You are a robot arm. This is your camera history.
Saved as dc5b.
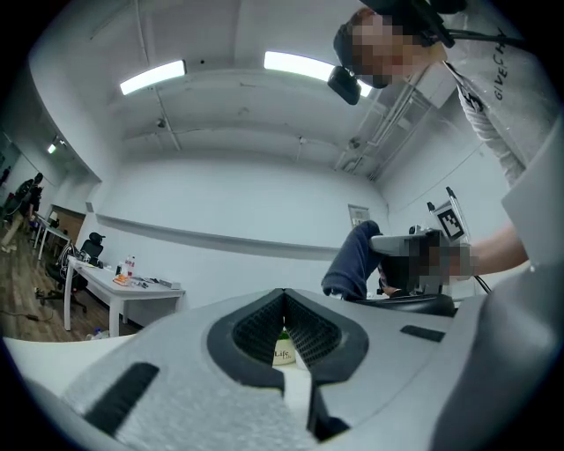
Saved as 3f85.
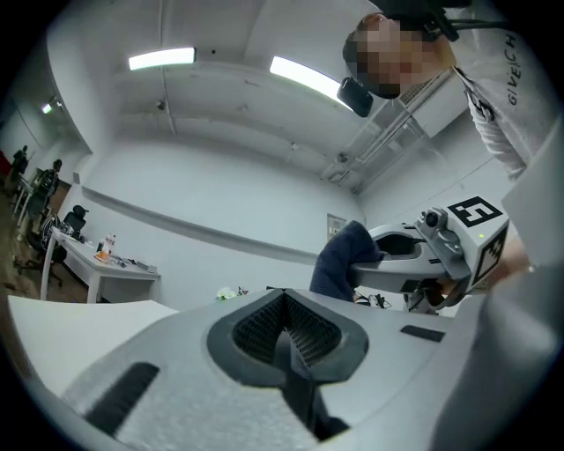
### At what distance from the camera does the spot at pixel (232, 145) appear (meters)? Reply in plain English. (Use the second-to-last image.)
Seen from the camera, the spot at pixel (232, 145) lies at a depth of 2.20 m.

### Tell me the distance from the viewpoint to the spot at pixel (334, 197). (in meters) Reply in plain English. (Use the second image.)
The distance from the camera to the spot at pixel (334, 197) is 2.60 m.

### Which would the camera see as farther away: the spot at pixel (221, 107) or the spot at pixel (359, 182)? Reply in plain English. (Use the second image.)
Comparing how far the spot at pixel (221, 107) and the spot at pixel (359, 182) are from the camera, the farther is the spot at pixel (359, 182).

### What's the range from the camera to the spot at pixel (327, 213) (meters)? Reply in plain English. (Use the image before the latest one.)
In camera coordinates, the spot at pixel (327, 213) has a depth of 2.01 m.

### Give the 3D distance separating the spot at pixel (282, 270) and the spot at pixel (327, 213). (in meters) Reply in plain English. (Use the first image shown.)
A straight line from the spot at pixel (282, 270) to the spot at pixel (327, 213) would be 1.10 m long.

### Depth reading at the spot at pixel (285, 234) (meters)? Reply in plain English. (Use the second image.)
The spot at pixel (285, 234) has a depth from the camera of 1.95 m.

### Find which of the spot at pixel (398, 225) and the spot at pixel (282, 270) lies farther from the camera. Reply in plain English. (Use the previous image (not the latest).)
Of the two, the spot at pixel (398, 225) and the spot at pixel (282, 270), the farther is the spot at pixel (398, 225).

